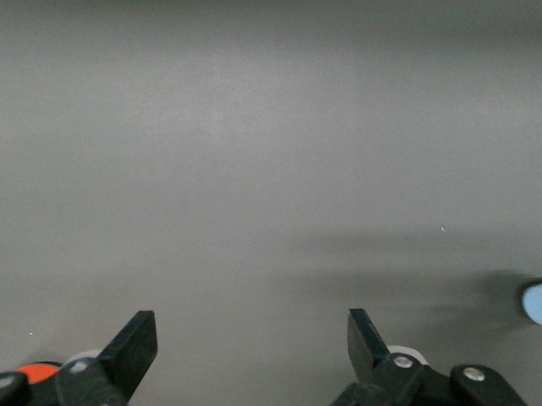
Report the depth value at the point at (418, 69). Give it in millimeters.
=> ~477 millimeters
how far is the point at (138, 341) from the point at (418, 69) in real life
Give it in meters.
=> ~0.506 meters
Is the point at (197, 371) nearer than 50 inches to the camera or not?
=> Yes
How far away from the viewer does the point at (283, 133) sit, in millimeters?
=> ~503 millimeters
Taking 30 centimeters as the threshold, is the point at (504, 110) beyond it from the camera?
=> Yes
